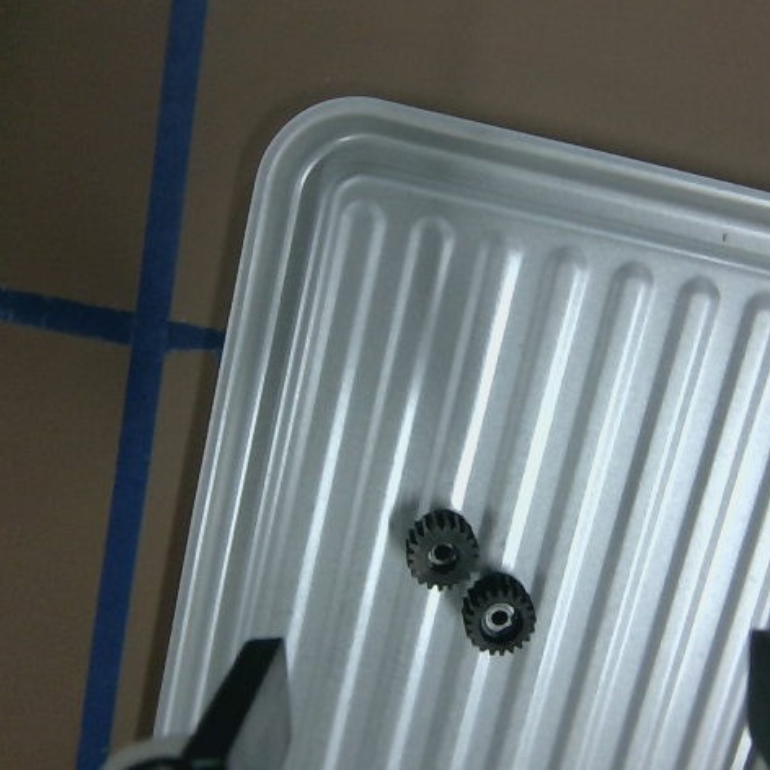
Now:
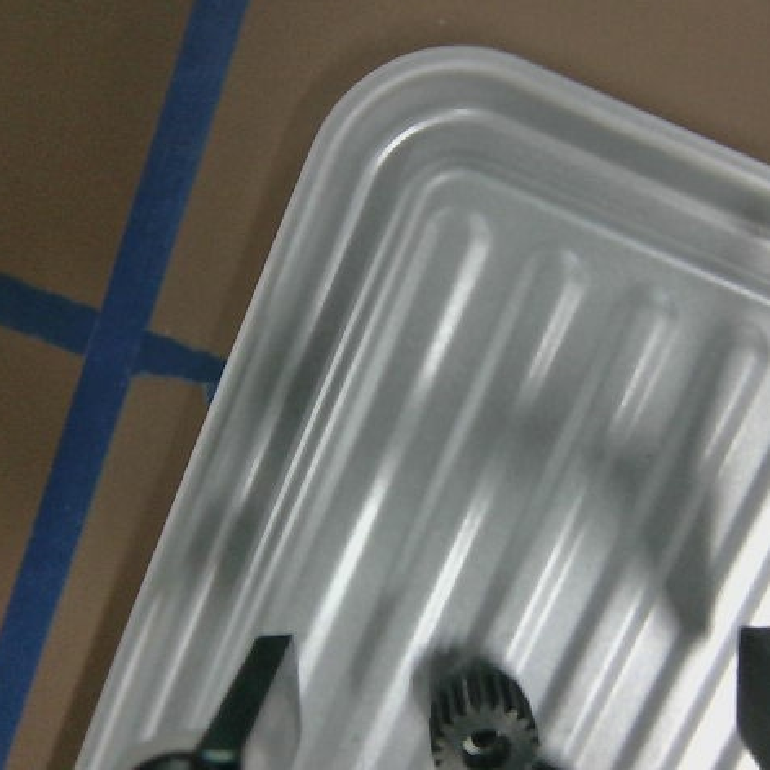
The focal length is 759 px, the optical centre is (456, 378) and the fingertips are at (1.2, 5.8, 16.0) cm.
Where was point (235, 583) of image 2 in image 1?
[259, 481]
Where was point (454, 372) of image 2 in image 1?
[379, 312]
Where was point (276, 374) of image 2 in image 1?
[260, 336]
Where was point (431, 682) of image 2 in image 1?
[403, 526]
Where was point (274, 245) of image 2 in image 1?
[242, 251]
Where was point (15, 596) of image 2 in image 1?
[112, 515]
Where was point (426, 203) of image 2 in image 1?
[339, 202]
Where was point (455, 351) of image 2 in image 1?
[377, 298]
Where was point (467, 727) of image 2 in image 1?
[428, 544]
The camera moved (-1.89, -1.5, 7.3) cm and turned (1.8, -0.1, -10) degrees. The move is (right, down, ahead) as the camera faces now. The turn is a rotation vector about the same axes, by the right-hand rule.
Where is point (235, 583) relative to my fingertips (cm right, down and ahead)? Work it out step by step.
In image 1: (259, 481)
Lens distortion: small
Without the rotation = (259, 481) rotated by (-1.8, 0.1, 10) degrees = (243, 469)
Shift in y = 469 - 583 = -114 px
Pixels from centre = 469 - 378 = 91 px
Depth = (focal length * move down - pixels from centre * move ahead) / shift = (759 * (-1.5) - 91 * 7.3) / (-114) = (-1138.5 - 664.3) / (-114) = -1802.8 / (-114) = 15.8 cm
Right of the camera = (x - centre x) * depth / focal length = (235 - 456) * 15.8 / 759 = -4.6 cm
Down from the camera = (y - centre y) * depth / focal length = (583 - 378) * 15.8 / 759 = 4.3 cm
Offset = (right, down, depth) - fingertips = (-4.6, 4.3, 15.8) - (1.2, 5.8, 16.0) = (-5.8, -1.5, -0.2) cm
Between the fingers? no
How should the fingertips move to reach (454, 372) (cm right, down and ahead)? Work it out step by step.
In image 1: (379, 312)
Lens distortion: small
Without the rotation = (379, 312) rotated by (-1.8, 0.1, 10) degrees = (391, 324)
Shift in x = 391 - 454 = -63 px
Pixels from centre = 391 - 456 = -65 px
Depth = (focal length * move right - pixels from centre * move ahead) / shift = (759 * (-1.89) - (-65) * 7.3) / (-63) = (-1434.51 - (-474.5)) / (-63) = -960.01 / (-63) = 15.2 cm
Right of the camera = (x - centre x) * depth / focal length = (454 - 456) * 15.2 / 759 = 0.0 cm
Down from the camera = (y - centre y) * depth / focal length = (372 - 378) * 15.2 / 759 = -0.1 cm
Offset = (right, down, depth) - fingertips = (0.0, -0.1, 15.2) - (1.2, 5.8, 16.0) = (-1.2, -5.9, -0.8) cm
Between the fingers? no
